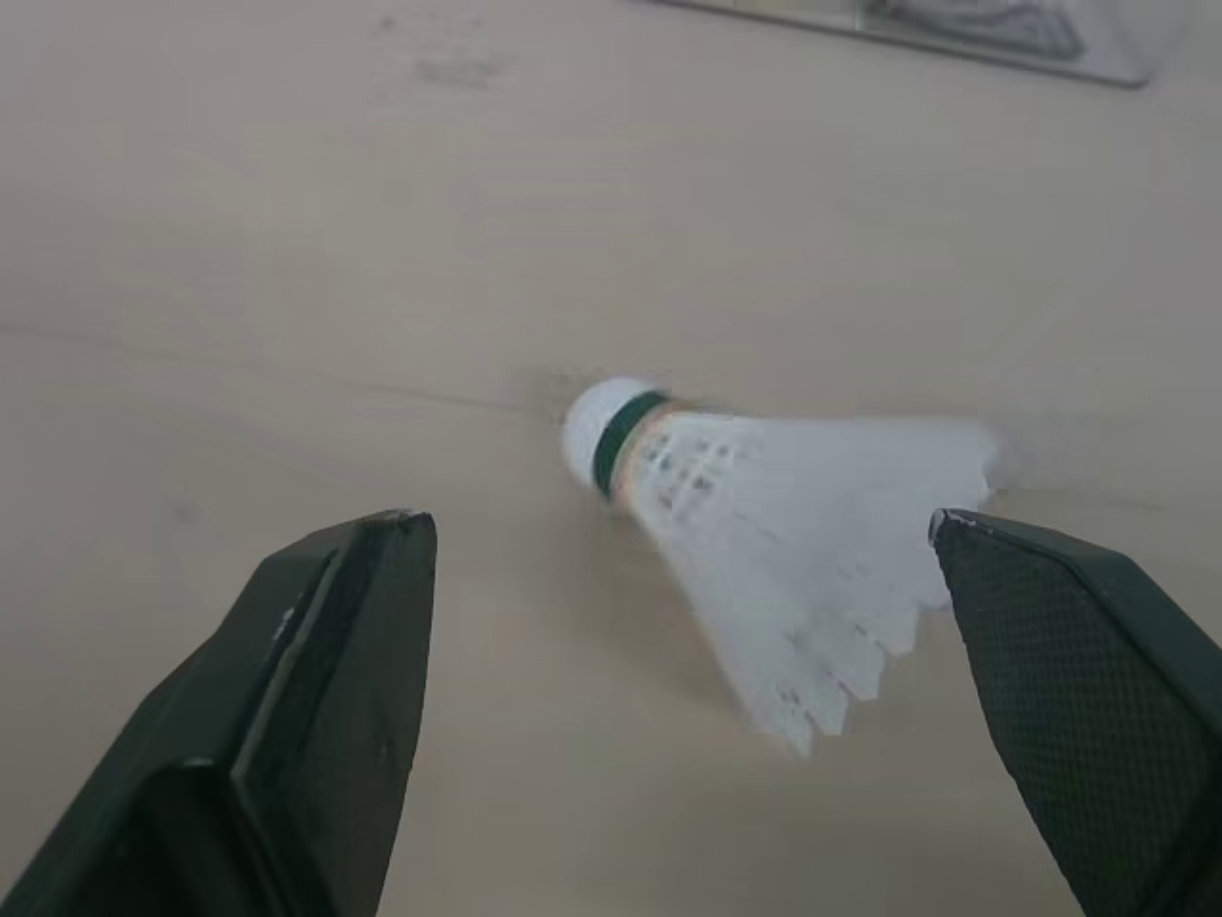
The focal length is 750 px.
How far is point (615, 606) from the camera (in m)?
0.137
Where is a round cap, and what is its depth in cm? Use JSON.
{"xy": [600, 402], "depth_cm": 15.5}
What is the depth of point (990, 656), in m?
0.089
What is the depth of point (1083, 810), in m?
0.070
